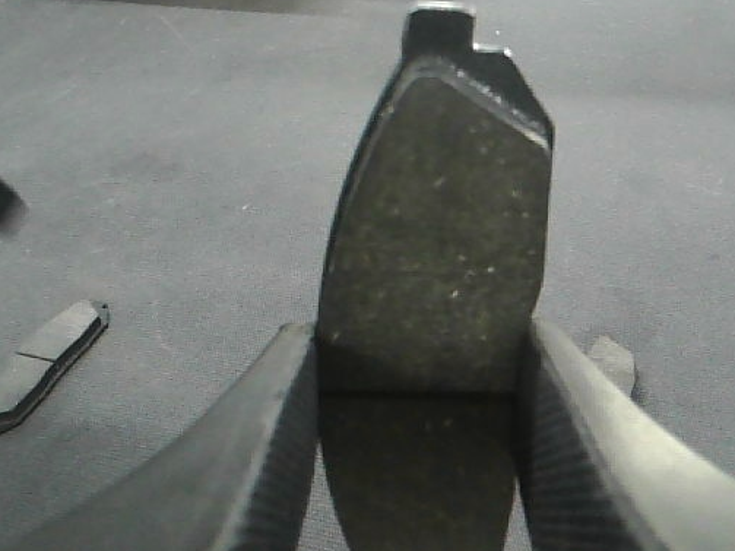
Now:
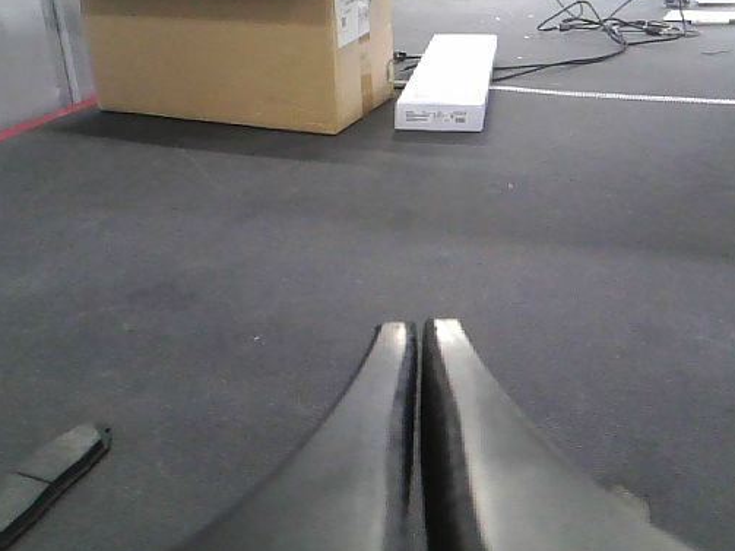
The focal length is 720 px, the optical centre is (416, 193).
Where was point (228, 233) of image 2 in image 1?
[206, 97]
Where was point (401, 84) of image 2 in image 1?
out of view
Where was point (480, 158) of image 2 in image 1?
[464, 2]
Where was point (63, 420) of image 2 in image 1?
[60, 298]
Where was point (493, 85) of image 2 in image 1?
out of view
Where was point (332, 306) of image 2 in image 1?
[318, 170]
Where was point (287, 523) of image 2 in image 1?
on the gripper
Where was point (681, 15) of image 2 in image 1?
out of view
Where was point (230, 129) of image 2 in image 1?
out of view
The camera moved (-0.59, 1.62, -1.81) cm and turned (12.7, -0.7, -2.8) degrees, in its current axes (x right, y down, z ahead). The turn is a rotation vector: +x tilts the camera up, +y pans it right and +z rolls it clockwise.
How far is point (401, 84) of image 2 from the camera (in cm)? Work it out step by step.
Match in image 1: out of view, so can't triangulate
Depth by eye ~ 138.1 cm
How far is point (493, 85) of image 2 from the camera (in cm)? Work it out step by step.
Match in image 1: out of view, so can't triangulate
Depth by eye ~ 139.8 cm
